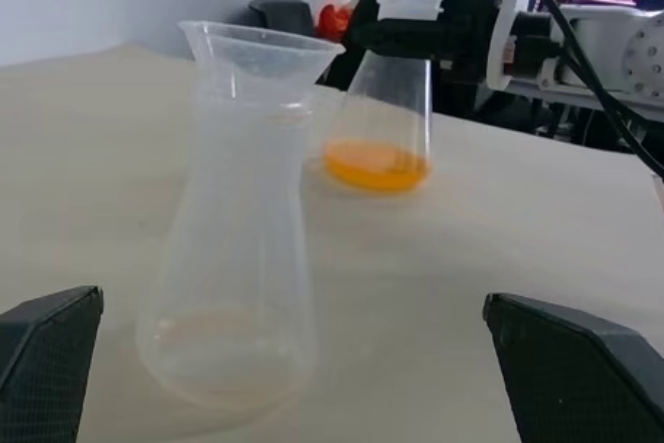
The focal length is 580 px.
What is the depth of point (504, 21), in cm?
35.2
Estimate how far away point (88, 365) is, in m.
0.096
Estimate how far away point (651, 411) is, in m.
0.062
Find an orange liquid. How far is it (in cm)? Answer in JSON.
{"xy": [386, 168], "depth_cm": 43.5}
